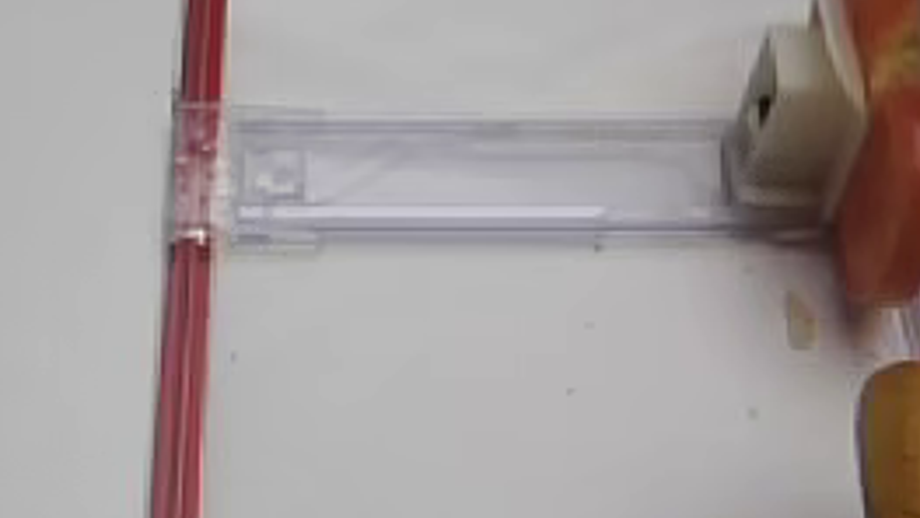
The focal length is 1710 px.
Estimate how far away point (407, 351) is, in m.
0.383
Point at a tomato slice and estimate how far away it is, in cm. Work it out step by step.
Location: (890, 215)
Edge pixels: (870, 305), (919, 86)
Apparent span = √((919 - 870)² + (305 - 86)²) = 224 px
True span ≈ 4.6 cm
Depth = focal length · true span / apparent span = 1710 · 4.6 / 224 = 35.1 cm
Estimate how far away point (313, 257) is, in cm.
39.7
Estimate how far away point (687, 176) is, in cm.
40.9
